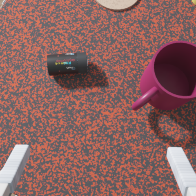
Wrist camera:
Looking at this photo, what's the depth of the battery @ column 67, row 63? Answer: 35.2 cm
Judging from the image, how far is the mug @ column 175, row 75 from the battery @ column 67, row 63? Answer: 17.6 cm
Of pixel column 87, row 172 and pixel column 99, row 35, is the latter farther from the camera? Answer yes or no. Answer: Yes
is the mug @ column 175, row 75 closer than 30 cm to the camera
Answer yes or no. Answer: No
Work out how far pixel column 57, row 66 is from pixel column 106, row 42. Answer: 10.0 cm
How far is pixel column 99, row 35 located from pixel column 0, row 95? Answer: 19.2 cm
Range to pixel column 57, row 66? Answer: 35.2 cm
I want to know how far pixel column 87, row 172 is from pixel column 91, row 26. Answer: 24.3 cm
